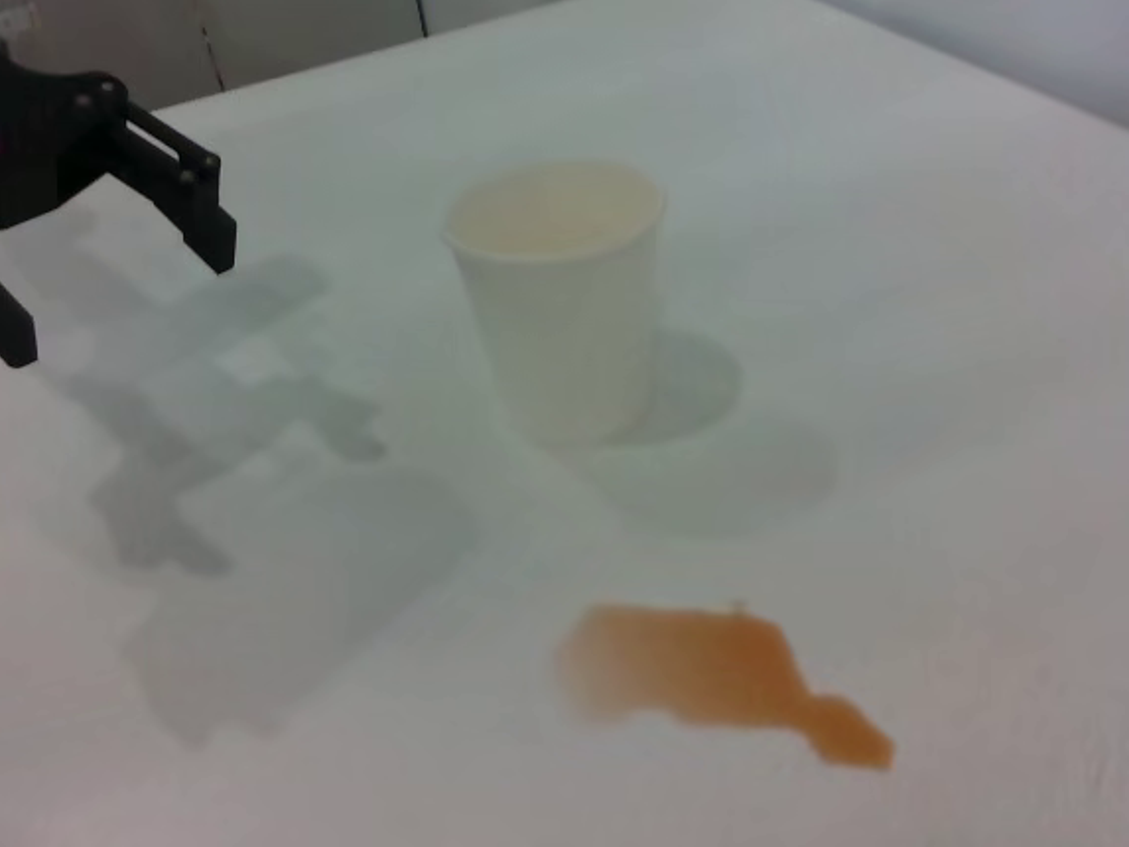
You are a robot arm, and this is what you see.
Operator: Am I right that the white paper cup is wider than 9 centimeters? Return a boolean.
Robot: false
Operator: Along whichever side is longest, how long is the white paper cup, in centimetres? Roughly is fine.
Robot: about 10 centimeters
